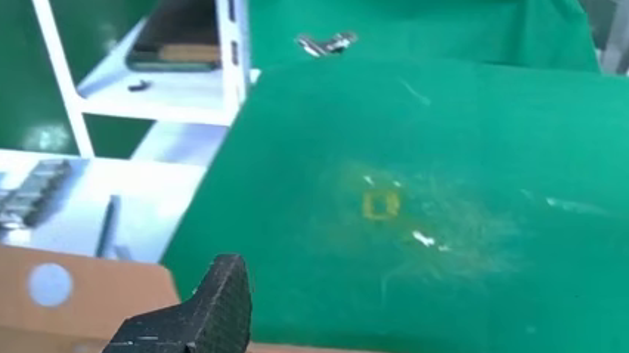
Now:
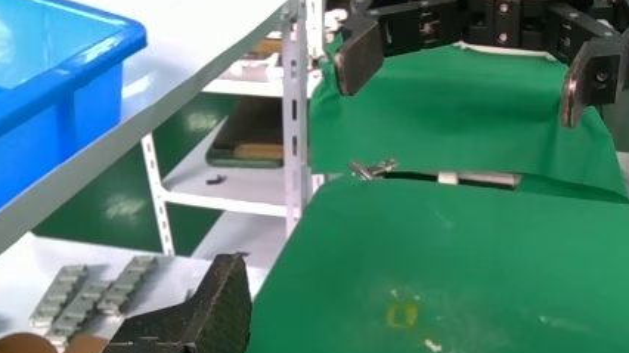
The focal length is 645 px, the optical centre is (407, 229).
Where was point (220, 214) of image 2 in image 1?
[151, 125]
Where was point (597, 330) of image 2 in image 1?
[614, 212]
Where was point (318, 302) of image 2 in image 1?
[275, 194]
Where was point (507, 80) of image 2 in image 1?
out of view
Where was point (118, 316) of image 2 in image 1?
[25, 231]
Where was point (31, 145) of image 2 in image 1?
out of view
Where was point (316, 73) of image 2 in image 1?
out of view
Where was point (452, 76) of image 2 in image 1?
out of view
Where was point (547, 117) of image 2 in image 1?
out of view
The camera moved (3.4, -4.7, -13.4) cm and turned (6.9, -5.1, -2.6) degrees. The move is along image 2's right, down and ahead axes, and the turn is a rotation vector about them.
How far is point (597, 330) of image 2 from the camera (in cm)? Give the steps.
In image 1: (614, 212)
Lens distortion: small
Without the rotation = (614, 212) rotated by (-6.9, 5.1, 2.6) degrees = (679, 302)
Parallax in x = 679 - 597 = 82 px
Pixels from centre = 679 - 407 = 272 px
Depth = (focal length * move right - pixels from centre * move ahead) / parallax = (645 * 3.4 - 272 * (-13.4)) / 82 = (2193 - (-3644.8)) / 82 = 5837.8 / 82 = 71.2 cm
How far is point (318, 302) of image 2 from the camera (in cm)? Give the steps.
In image 1: (275, 194)
Lens distortion: small
Without the rotation = (275, 194) rotated by (-6.9, 5.1, 2.6) degrees = (334, 267)
Parallax in y = 267 - 302 = -35 px
Pixels from centre = 267 - 229 = 38 px
Depth = (focal length * move down - pixels from centre * move ahead) / parallax = (645 * (-4.7) - 38 * (-13.4)) / (-35) = (-3031.5 - (-509.2)) / (-35) = -2522.3 / (-35) = 72.1 cm
